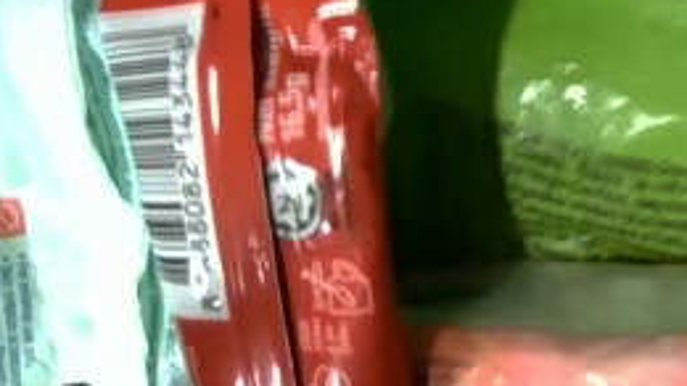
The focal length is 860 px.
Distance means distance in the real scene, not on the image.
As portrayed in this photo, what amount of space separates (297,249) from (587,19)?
0.165 ft

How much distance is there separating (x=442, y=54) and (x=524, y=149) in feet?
0.057

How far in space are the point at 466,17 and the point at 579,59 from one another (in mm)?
17

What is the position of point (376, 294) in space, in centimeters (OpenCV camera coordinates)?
(0.4, 1.0, 8.7)

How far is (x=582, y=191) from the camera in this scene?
0.362 ft

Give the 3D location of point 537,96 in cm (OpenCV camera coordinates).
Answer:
(2.6, -1.3, 11.2)

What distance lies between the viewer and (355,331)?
88 mm

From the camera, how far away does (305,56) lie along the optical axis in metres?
0.087

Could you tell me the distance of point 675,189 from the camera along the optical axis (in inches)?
4.14

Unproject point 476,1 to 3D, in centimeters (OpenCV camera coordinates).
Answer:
(1.8, -2.6, 11.5)

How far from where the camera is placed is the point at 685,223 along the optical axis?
10.5cm

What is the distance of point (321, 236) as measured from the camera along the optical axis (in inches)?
3.45

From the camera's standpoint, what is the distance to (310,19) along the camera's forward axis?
0.284ft

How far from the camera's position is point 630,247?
0.109 meters

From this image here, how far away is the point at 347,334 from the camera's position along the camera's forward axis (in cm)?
8.8
